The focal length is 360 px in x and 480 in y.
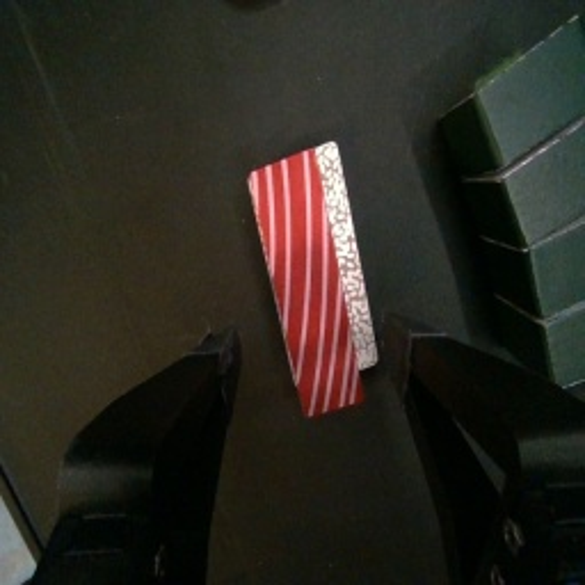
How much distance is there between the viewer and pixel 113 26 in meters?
0.163

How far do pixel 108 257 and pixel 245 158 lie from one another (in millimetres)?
77

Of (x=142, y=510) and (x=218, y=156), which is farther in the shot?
(x=218, y=156)

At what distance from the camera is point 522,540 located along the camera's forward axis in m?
0.070

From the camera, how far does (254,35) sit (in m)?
0.161

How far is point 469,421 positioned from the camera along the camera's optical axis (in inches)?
3.41

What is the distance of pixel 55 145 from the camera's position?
17.1 cm

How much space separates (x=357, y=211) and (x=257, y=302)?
0.189 ft

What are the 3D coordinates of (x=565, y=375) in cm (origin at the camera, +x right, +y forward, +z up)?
(10.4, 13.7, -2.5)

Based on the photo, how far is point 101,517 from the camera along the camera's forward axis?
2.75 inches

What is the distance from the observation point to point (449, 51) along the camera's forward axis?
0.511ft

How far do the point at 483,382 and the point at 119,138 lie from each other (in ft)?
0.551

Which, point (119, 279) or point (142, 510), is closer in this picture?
point (142, 510)

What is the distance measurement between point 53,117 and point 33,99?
12 mm

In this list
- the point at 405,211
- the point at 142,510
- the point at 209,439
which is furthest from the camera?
the point at 405,211

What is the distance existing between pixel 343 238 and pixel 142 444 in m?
0.104

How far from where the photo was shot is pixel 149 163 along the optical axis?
169mm

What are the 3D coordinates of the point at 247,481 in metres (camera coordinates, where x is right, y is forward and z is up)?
(-0.024, 0.184, -0.074)

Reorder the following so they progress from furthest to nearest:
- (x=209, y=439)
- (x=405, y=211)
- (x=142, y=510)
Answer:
(x=405, y=211), (x=209, y=439), (x=142, y=510)

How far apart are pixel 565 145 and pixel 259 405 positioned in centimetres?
15.0

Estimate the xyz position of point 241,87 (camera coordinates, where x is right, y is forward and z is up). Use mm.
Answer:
(-24, 163, 69)

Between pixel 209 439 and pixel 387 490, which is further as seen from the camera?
pixel 387 490

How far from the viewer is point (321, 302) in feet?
0.504
